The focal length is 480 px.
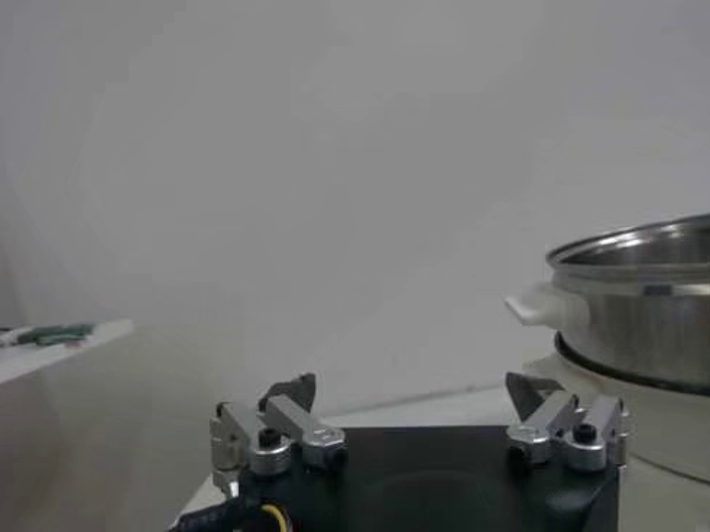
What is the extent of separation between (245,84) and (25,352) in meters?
0.437

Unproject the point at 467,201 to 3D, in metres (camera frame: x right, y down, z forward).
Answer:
(0.165, -0.093, 0.682)

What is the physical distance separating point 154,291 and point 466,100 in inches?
21.38

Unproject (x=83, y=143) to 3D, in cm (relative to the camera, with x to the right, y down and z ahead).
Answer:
(-40.2, -18.1, 73.2)

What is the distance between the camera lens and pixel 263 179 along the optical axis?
709mm

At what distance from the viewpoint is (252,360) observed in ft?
2.426

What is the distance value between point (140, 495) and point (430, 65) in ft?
2.625

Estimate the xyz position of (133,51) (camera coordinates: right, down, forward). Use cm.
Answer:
(-31.9, -31.1, 70.9)

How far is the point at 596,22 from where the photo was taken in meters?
0.632

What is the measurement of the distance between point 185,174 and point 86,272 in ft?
0.715

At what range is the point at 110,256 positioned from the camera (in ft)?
2.439

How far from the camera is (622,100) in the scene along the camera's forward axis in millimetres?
642

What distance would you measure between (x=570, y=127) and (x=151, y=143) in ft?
1.999

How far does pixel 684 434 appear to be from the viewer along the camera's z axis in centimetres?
25.5

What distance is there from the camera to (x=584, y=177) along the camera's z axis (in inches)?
25.94

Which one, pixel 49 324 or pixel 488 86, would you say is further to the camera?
pixel 49 324

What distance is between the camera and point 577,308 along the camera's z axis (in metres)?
0.301

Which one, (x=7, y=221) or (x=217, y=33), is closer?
(x=217, y=33)

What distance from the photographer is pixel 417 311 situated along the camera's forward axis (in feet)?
2.321

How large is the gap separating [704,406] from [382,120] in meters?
0.547
